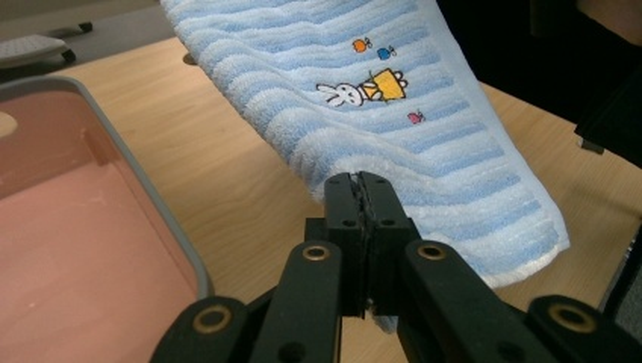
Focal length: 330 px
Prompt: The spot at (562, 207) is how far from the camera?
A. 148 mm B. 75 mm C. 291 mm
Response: C.

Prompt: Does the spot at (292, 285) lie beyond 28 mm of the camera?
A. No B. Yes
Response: B.

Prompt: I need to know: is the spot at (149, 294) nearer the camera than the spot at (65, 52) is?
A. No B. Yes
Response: B.

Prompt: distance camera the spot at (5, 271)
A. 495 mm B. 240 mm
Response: B.

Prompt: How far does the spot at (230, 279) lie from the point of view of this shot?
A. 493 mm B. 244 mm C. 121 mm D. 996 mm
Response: B.

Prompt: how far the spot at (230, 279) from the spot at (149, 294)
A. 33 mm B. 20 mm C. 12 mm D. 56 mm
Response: D.

